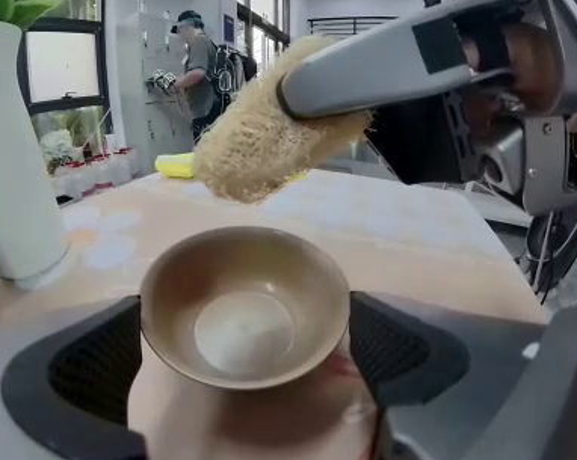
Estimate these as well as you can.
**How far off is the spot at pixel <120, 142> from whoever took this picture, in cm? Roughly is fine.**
201 centimetres.

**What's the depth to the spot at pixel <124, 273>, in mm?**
175 millimetres.

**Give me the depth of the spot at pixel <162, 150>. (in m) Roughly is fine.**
2.10 metres.

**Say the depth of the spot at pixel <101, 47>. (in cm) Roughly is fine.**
144 centimetres.

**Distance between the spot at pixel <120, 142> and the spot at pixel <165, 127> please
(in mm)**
613 millimetres.

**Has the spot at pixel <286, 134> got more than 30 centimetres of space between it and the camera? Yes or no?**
No.

